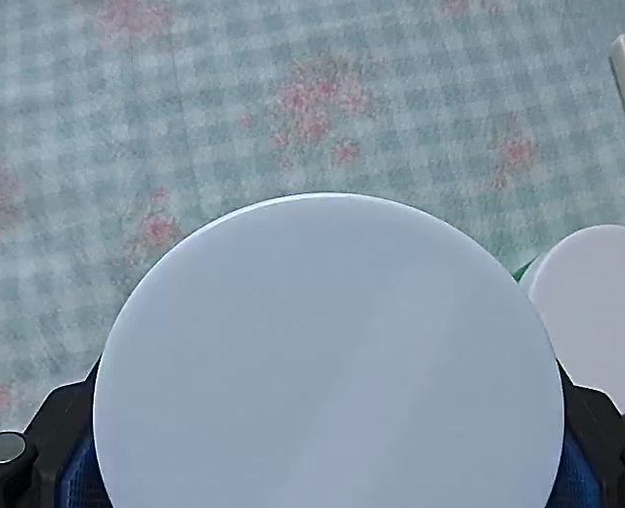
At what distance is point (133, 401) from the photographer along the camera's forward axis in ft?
0.264

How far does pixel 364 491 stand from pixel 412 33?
241 mm

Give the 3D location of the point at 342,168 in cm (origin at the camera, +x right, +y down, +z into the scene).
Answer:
(1.3, -3.7, 25.6)

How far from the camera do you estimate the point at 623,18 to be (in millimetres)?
274

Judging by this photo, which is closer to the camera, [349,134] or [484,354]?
[484,354]

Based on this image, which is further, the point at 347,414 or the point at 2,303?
the point at 2,303

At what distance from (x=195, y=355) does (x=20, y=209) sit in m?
0.210

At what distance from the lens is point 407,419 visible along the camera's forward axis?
3.16 inches

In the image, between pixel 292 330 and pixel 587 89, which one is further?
pixel 587 89

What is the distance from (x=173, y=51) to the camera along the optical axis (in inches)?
10.63

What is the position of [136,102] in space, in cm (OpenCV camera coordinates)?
(-8.2, -6.9, 26.4)

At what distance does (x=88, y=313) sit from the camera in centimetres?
24.2

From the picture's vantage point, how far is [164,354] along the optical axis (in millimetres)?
81

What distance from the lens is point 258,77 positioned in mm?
267

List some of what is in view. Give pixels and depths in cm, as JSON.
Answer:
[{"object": "bed", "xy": [135, 20], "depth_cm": 27.5}, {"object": "white lid", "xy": [328, 414], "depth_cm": 8.0}]

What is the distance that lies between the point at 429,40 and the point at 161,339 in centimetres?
23.3

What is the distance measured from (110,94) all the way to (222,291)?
215 millimetres

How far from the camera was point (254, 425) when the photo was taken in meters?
0.080
